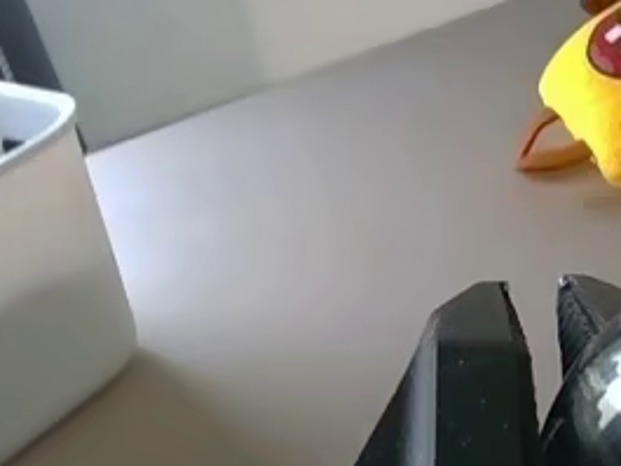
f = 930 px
the spot at (418, 237) to the spot at (134, 298) dist (cm) = 10.8
the spot at (263, 181) → the spot at (434, 99) length (cm) = 9.5
nearer item, the spot at (141, 387) vs the spot at (298, 118) = spot at (141, 387)
the spot at (55, 43) range from camera (cm) = 61.9
the spot at (263, 181) depth (cm) = 41.5
